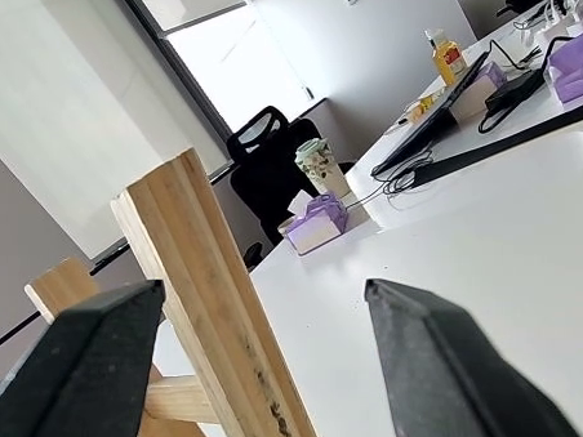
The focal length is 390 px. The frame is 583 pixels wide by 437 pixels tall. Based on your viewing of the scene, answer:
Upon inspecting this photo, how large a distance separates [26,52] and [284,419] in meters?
2.02

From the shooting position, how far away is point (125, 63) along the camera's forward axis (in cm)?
195.5

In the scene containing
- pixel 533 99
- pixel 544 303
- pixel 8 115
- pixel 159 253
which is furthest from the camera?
pixel 8 115

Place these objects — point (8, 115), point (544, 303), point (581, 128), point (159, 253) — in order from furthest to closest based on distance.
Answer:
point (8, 115) → point (581, 128) → point (544, 303) → point (159, 253)

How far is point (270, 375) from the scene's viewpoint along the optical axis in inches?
6.24

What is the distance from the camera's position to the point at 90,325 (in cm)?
6.9

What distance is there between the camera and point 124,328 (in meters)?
0.08

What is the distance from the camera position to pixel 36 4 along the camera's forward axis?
1766 millimetres

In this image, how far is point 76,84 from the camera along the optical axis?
5.821 ft

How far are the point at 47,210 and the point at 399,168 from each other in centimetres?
136.9

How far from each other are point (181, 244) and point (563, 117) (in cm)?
60.2

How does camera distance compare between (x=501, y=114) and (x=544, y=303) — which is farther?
(x=501, y=114)

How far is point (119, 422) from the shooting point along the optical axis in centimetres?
7.3

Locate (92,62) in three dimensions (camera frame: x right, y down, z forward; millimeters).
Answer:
(-906, -701, 1850)

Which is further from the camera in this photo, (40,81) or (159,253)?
(40,81)

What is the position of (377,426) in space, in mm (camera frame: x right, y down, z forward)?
(63, 153, 275)

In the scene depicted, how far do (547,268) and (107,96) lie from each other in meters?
1.94

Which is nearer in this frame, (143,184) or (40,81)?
(143,184)

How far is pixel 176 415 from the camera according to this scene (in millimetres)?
216

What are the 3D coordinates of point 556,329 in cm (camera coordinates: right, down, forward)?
(17.8, 7.5, 26.4)

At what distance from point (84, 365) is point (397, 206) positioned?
640 millimetres

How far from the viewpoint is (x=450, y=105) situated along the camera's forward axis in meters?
0.80

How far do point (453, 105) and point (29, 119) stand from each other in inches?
62.21
